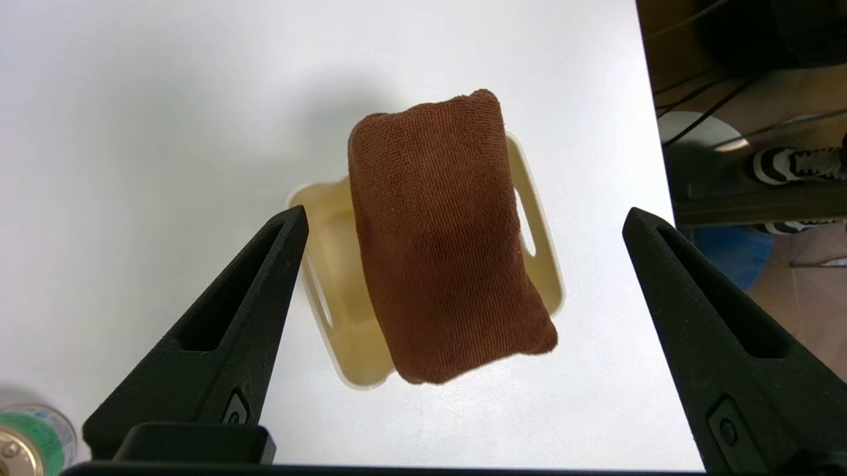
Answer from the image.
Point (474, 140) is 6.7 in above the table.
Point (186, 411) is 10.1 in above the table.
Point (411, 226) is 6.5 in above the table.
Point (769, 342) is 10.3 in above the table.
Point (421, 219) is 6.6 in above the table.
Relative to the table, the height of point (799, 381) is 10.6 in.
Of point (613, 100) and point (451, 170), point (613, 100) is lower.
